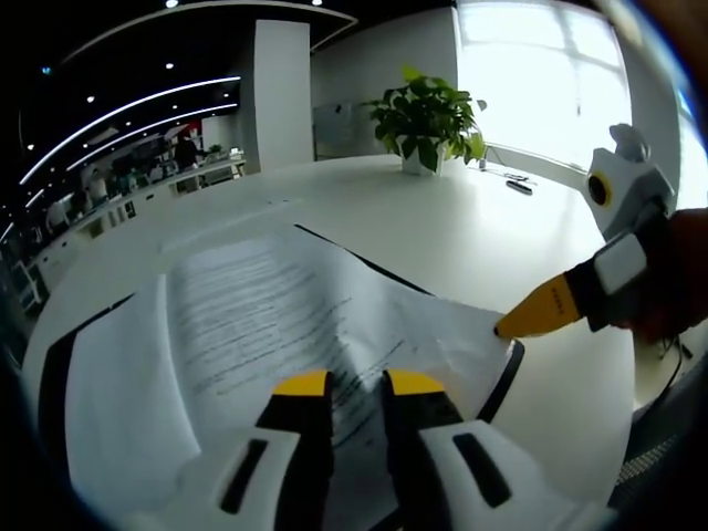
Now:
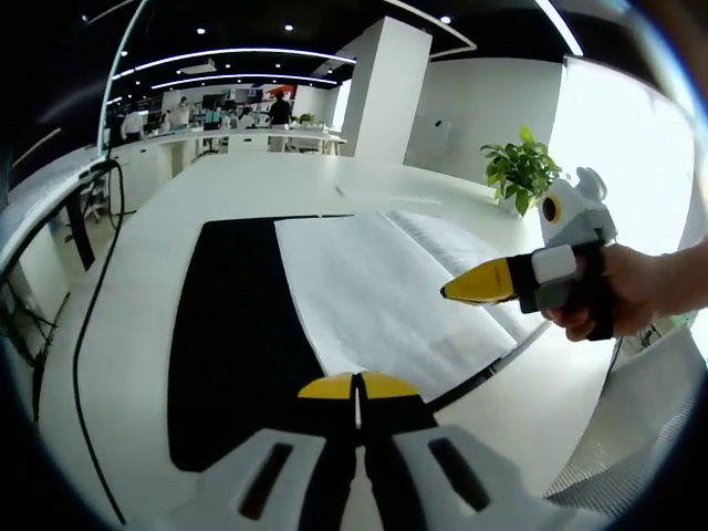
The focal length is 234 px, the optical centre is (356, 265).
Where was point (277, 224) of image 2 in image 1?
[77, 336]
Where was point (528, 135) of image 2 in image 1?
[415, 75]
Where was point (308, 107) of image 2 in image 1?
[217, 137]
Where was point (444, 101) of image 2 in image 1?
[339, 85]
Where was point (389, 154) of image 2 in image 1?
[297, 156]
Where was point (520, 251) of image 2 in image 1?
[421, 231]
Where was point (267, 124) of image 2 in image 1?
[175, 170]
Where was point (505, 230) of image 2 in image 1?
[399, 203]
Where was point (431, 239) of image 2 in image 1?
[196, 301]
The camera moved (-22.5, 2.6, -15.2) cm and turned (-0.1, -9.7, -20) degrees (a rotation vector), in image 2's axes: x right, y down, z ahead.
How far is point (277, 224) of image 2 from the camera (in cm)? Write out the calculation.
In image 1: (77, 336)
Lens distortion: too large to triangulate
Depth ~ 32.2 cm
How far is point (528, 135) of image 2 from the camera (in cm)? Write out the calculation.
In image 1: (415, 75)
Lens distortion: too large to triangulate
Depth ~ 66.0 cm
